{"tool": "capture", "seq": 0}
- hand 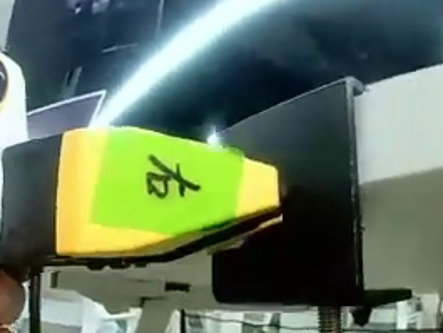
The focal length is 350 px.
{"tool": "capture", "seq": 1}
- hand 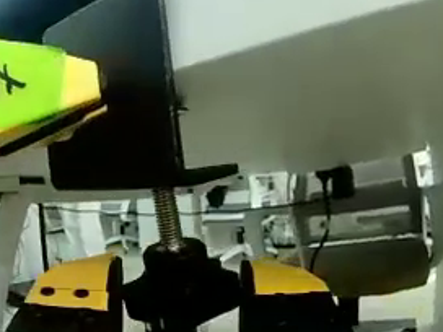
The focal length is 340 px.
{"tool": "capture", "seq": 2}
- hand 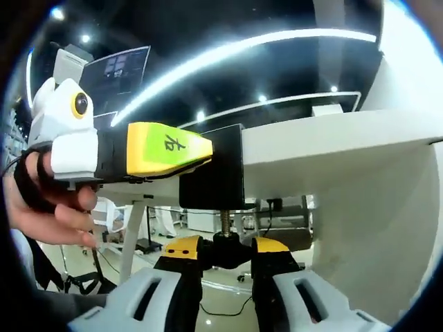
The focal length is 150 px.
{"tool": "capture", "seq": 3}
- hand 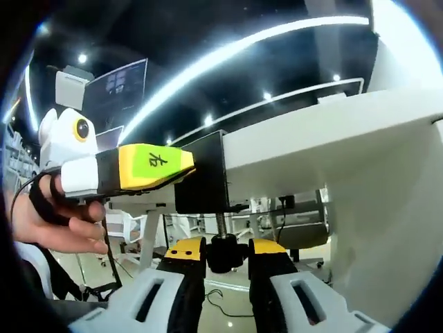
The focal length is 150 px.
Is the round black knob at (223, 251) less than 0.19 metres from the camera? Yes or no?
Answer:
Yes
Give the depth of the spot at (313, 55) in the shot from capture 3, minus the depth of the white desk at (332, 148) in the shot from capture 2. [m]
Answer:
1.765 metres
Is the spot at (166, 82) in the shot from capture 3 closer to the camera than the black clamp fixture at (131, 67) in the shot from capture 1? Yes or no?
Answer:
No
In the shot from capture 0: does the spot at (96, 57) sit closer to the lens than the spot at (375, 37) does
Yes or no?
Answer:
Yes
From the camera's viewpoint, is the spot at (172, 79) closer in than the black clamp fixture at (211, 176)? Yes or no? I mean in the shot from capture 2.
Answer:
No
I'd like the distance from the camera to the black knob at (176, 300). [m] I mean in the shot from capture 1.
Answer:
0.102 metres
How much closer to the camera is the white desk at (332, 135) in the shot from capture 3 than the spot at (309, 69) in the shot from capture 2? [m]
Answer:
2.060 metres
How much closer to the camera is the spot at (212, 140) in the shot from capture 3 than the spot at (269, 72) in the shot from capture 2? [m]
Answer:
2.302 metres
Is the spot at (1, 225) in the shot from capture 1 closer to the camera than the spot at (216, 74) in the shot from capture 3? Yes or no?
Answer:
Yes
